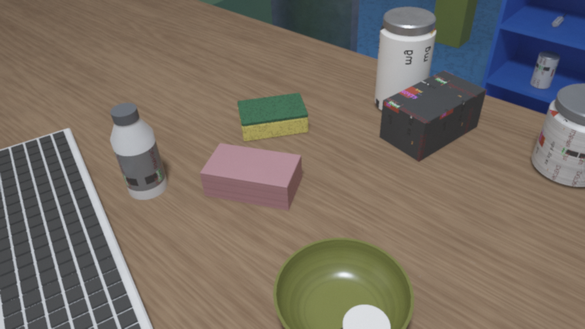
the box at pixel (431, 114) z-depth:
60.8 centimeters
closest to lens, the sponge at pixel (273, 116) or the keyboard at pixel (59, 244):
the keyboard
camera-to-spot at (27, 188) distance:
60.0 centimeters
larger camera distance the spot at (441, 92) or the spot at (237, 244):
the spot at (441, 92)
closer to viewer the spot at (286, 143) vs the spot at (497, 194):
the spot at (497, 194)
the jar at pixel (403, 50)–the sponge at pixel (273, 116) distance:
20.4 centimeters
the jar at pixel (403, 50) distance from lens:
64.7 centimeters
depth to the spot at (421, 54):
65.1 centimeters
